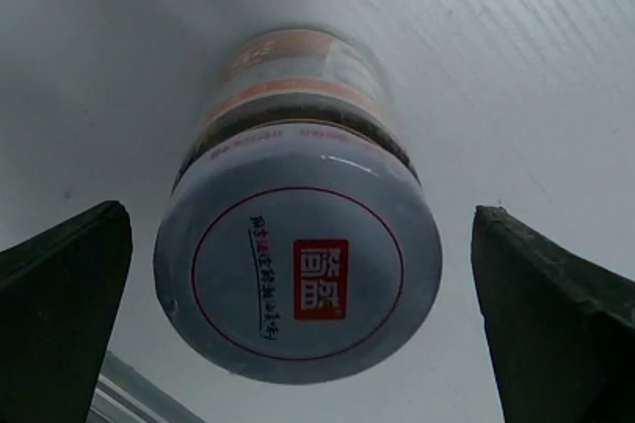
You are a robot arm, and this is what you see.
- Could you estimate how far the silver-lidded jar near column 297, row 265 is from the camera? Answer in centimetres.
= 12.6
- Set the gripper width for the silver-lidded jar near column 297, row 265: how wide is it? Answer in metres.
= 0.059
